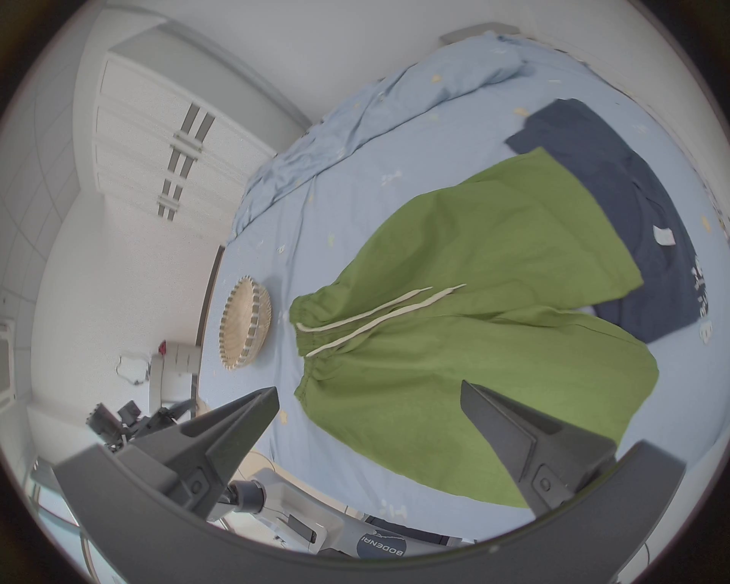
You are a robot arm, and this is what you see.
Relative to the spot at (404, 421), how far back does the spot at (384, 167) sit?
Around 195 mm
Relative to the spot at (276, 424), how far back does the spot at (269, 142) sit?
Around 608 mm
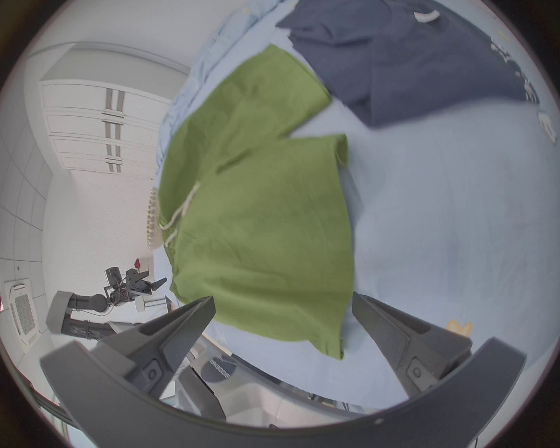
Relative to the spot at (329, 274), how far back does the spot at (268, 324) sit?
Around 37 mm
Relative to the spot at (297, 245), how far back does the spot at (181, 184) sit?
Around 180 mm
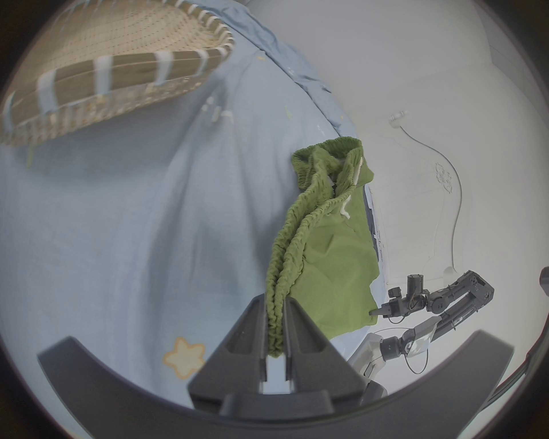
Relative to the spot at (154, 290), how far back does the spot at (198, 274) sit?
Around 26 mm
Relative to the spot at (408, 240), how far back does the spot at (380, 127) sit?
Around 293 mm
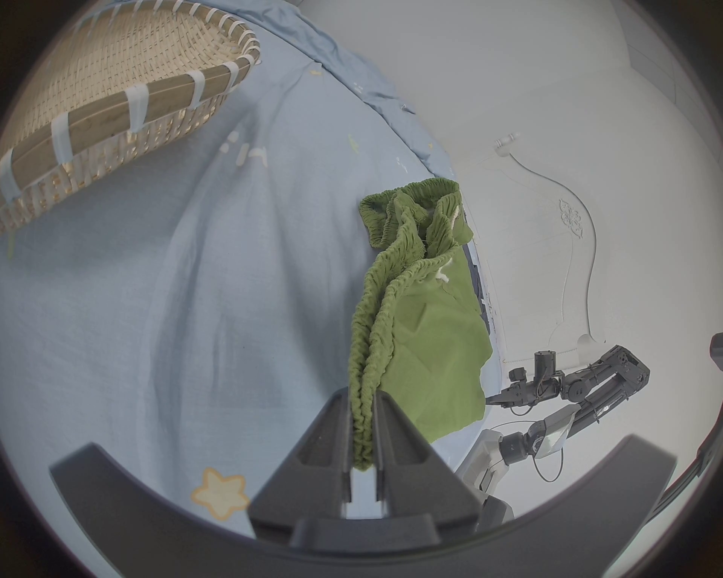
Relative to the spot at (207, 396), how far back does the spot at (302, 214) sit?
Around 84 mm
